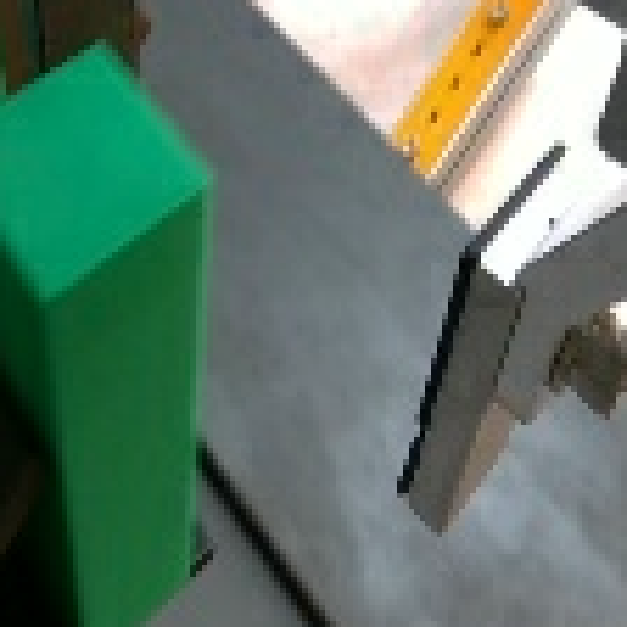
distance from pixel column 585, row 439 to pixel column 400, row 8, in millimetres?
That's roughly 277 mm.
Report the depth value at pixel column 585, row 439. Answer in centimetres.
Maybe 43.8 cm.
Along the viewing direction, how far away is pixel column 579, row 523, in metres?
It's 0.410 m away.
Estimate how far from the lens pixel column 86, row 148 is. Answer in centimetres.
About 13.2 cm.
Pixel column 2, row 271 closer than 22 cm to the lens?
yes
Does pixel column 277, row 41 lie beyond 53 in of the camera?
no
